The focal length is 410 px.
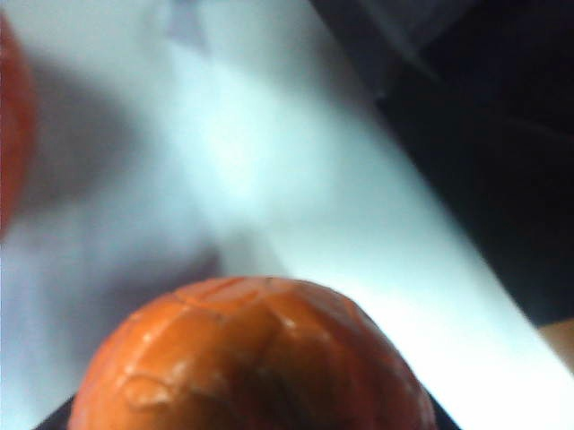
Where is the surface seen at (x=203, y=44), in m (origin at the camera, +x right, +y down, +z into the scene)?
(-0.026, -0.049, 0.116)

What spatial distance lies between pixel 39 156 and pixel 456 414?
6.43 inches

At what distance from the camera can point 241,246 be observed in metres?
0.12

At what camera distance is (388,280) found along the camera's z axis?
0.14 meters

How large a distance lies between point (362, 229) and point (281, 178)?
0.03 m

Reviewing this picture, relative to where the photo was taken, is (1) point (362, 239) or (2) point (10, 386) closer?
(2) point (10, 386)

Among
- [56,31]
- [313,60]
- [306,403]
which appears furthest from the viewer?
[313,60]

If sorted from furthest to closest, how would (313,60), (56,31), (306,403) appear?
(313,60)
(56,31)
(306,403)

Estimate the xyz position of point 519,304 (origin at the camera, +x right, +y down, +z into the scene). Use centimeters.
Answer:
(8.8, 3.4, 16.0)

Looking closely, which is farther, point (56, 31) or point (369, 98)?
point (369, 98)

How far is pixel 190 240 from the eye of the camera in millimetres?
118

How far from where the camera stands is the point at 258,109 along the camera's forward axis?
4.80 inches

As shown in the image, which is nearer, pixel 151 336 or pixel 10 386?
pixel 151 336

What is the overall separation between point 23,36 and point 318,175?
3.38 inches

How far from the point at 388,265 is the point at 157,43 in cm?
9.9

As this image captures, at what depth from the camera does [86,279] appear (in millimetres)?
110

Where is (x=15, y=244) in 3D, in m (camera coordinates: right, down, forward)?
(-0.071, 0.007, 0.105)

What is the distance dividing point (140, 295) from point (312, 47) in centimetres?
9.0

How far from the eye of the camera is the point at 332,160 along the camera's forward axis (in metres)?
0.13

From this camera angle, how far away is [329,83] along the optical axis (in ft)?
0.42

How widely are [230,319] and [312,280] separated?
6.1 cm

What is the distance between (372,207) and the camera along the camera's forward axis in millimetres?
136

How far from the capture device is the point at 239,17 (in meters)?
0.12
